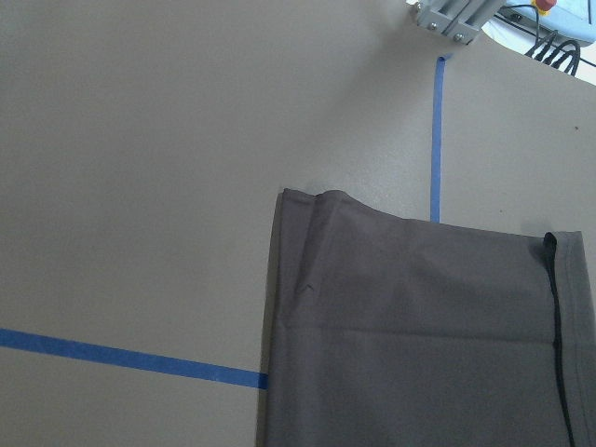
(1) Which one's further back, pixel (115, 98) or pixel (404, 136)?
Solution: pixel (404, 136)
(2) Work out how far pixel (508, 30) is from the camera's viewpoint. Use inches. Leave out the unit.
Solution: 27.2
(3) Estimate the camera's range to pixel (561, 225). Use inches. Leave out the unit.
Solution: 17.1
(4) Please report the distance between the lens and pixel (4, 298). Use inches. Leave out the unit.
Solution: 10.4
